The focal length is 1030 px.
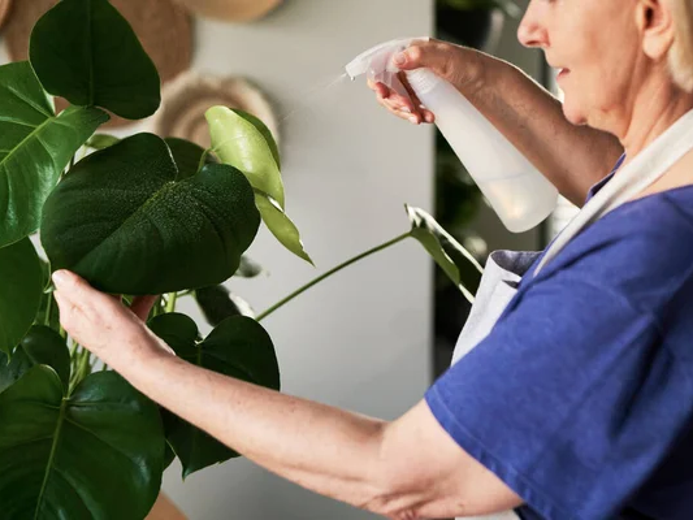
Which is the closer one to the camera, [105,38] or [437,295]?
[105,38]

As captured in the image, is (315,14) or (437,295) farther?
(437,295)

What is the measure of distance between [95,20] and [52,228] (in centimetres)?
26

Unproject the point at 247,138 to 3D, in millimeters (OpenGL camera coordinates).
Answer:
(-118, 145, -1228)

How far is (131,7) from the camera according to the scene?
2.14 meters

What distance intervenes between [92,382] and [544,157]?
0.59 m

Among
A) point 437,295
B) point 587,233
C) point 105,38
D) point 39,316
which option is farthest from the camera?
point 437,295

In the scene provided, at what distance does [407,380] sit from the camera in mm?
2441

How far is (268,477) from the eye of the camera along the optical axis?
2.37m

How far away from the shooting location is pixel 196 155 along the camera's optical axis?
1.38m

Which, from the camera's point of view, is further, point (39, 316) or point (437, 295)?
point (437, 295)

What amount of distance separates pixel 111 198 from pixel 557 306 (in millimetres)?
474

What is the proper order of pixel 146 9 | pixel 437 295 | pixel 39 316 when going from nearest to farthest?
pixel 39 316 < pixel 146 9 < pixel 437 295

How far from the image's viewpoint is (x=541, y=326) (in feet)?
2.40

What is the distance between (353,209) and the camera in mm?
2342

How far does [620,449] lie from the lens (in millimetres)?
721

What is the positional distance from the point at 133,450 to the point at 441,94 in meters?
0.54

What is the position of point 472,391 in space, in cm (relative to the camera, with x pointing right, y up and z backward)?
(9, -9, -74)

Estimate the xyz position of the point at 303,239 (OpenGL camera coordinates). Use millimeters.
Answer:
(-96, 45, -2317)

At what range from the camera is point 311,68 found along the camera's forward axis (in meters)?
2.28

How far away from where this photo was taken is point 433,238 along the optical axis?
159cm

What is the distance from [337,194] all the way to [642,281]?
1631 millimetres

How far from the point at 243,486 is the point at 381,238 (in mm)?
646
